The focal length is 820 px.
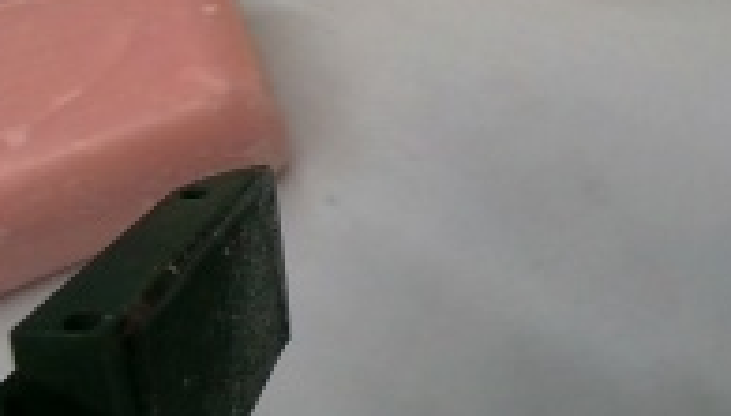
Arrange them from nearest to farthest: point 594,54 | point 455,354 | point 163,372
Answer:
point 163,372 → point 455,354 → point 594,54

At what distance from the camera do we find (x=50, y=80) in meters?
0.153

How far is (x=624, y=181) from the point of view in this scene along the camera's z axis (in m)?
0.144

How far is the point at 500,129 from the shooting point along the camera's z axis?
157 millimetres

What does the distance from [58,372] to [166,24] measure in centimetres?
9.7

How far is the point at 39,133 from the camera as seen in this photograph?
0.481 ft

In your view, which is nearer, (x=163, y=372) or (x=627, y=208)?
(x=163, y=372)

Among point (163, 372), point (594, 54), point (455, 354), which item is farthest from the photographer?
point (594, 54)

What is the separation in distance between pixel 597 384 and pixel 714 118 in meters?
0.057

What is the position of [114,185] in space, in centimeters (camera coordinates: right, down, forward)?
(-4.1, -0.4, 14.7)

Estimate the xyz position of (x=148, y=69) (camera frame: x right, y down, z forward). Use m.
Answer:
(-0.036, -0.024, 0.149)

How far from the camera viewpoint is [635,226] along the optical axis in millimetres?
139

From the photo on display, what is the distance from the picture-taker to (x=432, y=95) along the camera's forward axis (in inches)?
6.53

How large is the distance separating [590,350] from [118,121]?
8.7 centimetres

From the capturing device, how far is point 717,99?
0.148 m

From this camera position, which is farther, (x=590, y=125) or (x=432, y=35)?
(x=432, y=35)

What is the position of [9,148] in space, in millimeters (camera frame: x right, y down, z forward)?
(-57, -10, 147)

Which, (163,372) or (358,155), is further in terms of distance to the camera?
(358,155)

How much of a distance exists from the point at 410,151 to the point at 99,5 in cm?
6.3

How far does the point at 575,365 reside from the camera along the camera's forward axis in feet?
0.424

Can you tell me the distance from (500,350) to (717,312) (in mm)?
37

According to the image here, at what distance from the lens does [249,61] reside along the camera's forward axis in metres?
0.150

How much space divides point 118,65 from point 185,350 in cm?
8.7
